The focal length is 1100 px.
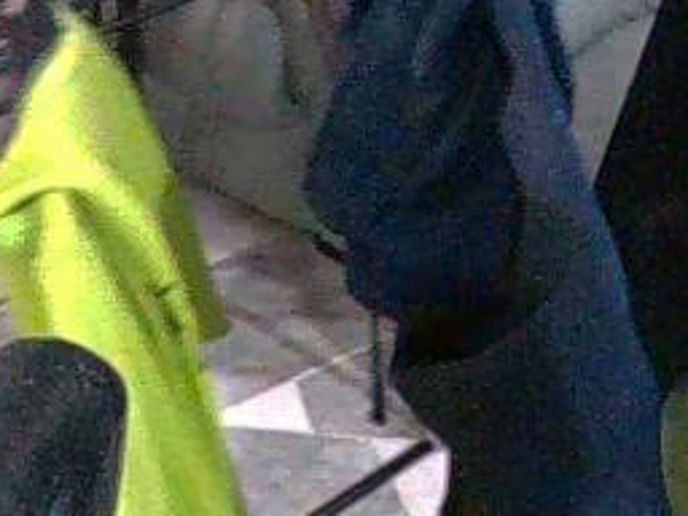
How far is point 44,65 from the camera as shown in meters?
0.33

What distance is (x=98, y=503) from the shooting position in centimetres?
8.8

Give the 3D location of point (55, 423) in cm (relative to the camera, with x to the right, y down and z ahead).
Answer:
(-2.2, 1.3, 8.0)

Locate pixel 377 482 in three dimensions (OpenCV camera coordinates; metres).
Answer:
(0.033, 0.224, 1.063)

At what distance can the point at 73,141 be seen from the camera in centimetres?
30.6

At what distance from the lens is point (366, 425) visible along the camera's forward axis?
116.6 cm

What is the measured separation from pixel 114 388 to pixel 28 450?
22 mm

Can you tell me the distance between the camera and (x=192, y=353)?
349 mm

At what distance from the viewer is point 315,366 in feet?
4.12

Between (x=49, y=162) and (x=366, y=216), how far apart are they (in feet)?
0.55

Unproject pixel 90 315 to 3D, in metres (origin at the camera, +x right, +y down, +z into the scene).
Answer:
(-0.069, 0.016, 0.296)

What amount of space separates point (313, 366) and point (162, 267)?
942mm

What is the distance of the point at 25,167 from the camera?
30.3 centimetres

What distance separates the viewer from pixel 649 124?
1.595 ft

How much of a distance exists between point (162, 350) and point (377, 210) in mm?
136

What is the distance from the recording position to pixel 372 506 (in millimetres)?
1072
